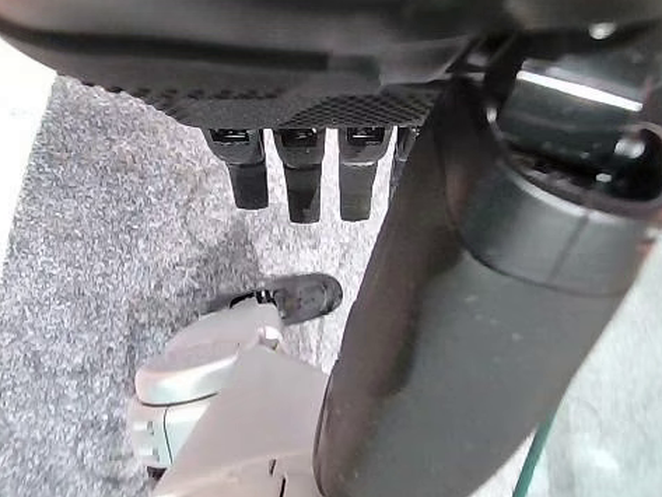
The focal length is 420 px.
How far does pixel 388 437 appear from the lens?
0.078 metres

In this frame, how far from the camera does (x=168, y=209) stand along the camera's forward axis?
586 millimetres

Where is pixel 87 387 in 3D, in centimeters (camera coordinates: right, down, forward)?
(-31.5, 17.9, 55.1)

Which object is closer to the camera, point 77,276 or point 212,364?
point 212,364

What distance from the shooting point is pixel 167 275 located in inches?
22.73

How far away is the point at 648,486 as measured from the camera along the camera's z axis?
0.655 m

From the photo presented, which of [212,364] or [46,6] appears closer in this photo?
[46,6]

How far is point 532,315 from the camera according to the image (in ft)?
0.189

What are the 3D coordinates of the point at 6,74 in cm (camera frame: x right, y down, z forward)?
(-43.6, -23.3, 57.0)

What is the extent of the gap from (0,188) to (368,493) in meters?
0.653

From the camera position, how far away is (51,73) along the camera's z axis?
0.581 m

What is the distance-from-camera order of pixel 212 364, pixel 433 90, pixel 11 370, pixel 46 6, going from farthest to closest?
pixel 11 370 > pixel 212 364 > pixel 433 90 > pixel 46 6

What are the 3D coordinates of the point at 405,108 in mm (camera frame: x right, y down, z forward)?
(14, -27, 83)

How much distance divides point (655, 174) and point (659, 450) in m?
0.833

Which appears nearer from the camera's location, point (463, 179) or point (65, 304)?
point (463, 179)

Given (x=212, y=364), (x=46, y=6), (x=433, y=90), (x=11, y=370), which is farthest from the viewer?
(x=11, y=370)

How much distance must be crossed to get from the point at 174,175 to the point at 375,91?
22.76 inches

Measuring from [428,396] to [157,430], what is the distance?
0.235 metres

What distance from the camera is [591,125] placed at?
0.182 feet

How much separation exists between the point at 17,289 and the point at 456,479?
2.075ft

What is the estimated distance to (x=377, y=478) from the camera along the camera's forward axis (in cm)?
8.7

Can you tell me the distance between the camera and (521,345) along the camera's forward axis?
61 mm

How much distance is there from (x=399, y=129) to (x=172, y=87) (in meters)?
0.080
